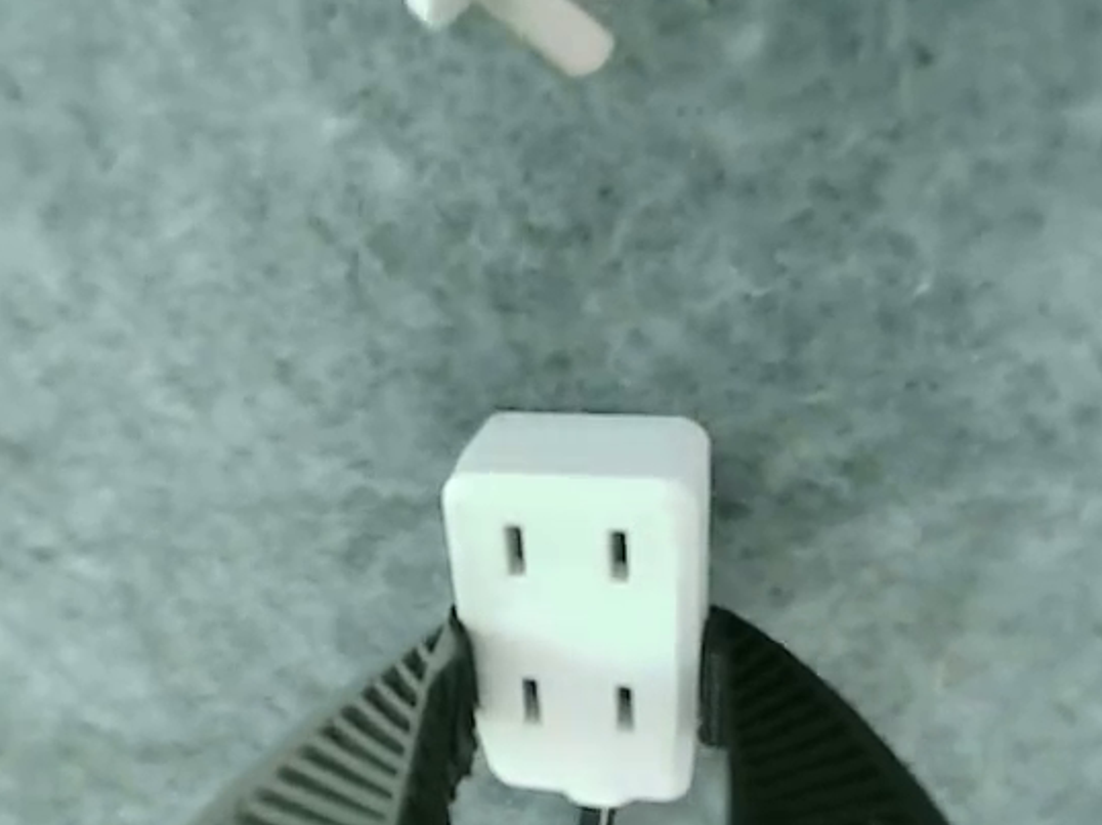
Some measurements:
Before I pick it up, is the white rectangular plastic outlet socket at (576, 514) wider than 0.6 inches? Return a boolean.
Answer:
True
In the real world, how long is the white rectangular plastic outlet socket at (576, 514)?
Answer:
2.0 inches
